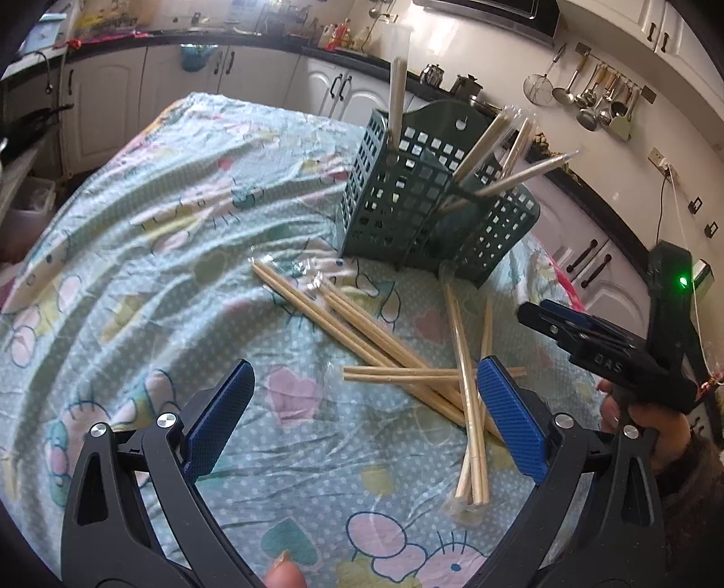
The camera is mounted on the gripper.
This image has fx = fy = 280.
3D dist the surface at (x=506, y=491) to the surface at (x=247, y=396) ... 19 cm
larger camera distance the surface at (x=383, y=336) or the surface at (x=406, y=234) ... the surface at (x=406, y=234)
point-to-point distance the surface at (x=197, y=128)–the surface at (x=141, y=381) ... 40 cm
